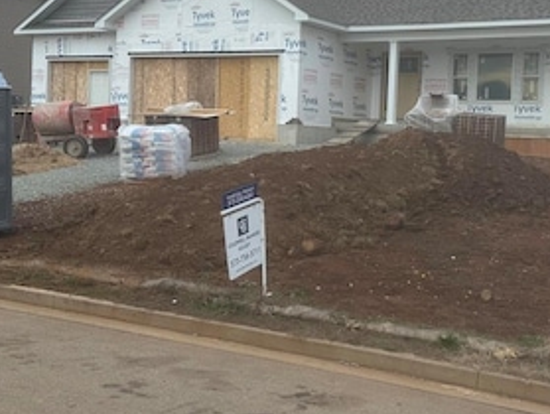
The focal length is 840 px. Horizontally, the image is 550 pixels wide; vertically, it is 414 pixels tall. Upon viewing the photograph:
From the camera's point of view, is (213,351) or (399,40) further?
(399,40)

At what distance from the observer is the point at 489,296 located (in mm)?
7970

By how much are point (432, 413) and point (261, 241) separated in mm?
3173

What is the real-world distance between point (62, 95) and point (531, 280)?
2076 cm

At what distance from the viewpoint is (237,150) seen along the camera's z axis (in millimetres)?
19870

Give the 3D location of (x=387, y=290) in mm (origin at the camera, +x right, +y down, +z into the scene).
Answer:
(1128, 831, 8349)

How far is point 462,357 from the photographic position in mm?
6514

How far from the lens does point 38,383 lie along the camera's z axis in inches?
238

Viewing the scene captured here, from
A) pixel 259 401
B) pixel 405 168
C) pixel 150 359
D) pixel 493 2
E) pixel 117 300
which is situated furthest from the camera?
pixel 493 2

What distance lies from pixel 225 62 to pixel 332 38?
294cm

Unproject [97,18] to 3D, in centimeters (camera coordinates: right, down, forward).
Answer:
(-534, -573, 2564)

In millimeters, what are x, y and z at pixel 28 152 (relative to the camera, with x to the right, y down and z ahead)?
(-5353, -1211, 18824)

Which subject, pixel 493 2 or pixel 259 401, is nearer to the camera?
pixel 259 401

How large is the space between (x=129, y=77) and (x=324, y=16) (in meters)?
6.19

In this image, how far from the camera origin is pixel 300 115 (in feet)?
70.1

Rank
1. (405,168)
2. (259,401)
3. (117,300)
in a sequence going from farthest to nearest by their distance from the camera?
(405,168) → (117,300) → (259,401)

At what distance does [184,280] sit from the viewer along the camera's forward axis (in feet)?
29.6

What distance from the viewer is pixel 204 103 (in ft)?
76.0

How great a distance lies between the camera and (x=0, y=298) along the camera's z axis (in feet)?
29.7

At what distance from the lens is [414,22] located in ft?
69.2

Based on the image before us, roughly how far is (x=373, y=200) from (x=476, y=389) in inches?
197

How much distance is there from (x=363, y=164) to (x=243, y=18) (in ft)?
36.7

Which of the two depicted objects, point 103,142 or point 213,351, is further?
point 103,142
